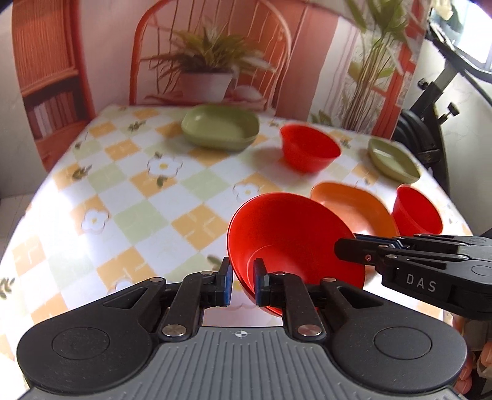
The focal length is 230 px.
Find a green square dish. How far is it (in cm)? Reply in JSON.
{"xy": [209, 125], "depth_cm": 46.0}
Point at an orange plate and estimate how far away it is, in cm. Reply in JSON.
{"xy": [363, 213], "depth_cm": 34.8}
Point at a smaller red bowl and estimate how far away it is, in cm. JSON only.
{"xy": [301, 154], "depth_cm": 36.7}
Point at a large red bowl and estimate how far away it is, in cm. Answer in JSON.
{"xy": [286, 230], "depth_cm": 21.3}
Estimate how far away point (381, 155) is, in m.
0.52
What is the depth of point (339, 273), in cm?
18.2
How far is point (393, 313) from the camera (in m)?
0.06
